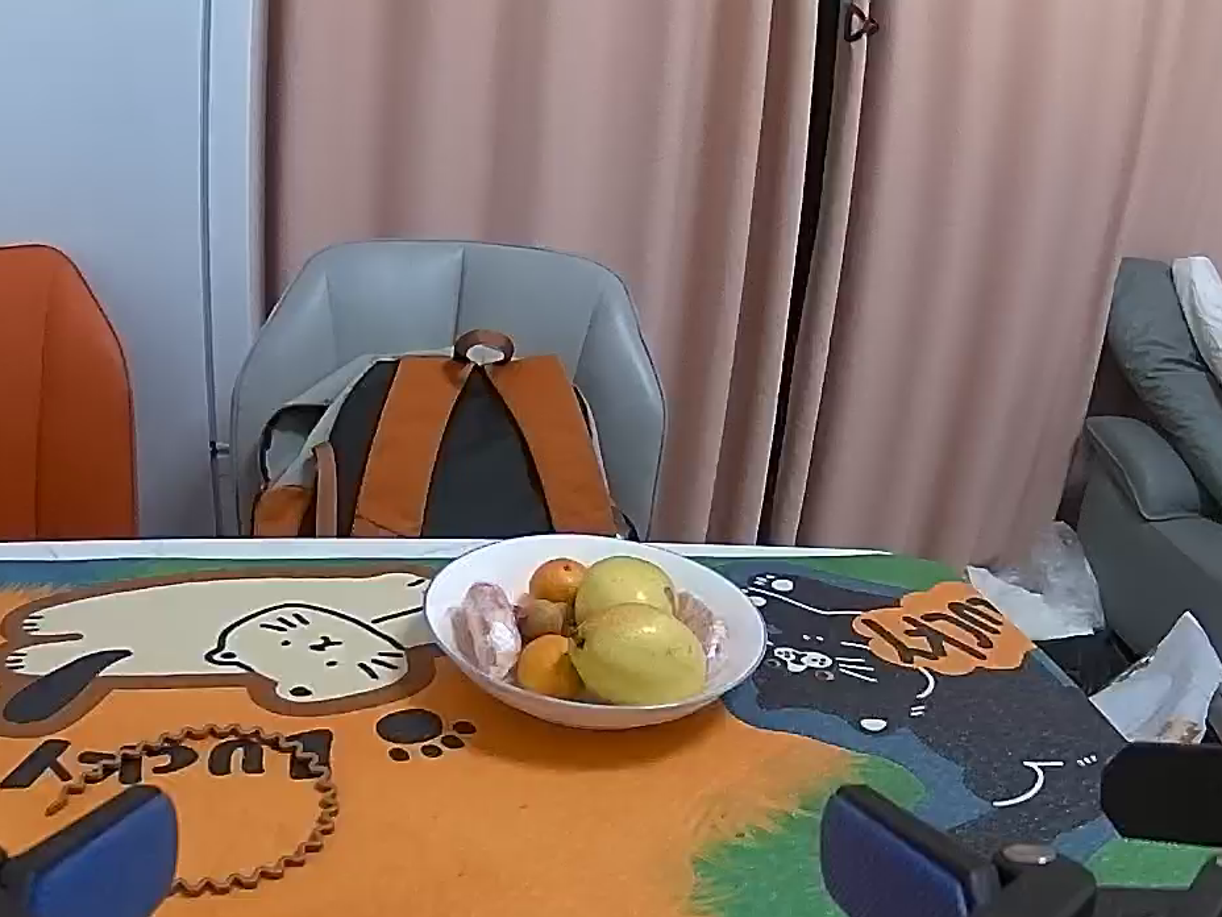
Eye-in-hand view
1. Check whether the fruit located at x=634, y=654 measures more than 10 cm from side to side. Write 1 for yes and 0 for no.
0
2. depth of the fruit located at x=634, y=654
Somewhere near 0.517 m.
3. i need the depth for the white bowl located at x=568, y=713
It's roughly 0.520 m from the lens.
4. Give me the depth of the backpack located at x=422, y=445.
I'd say 0.991 m.
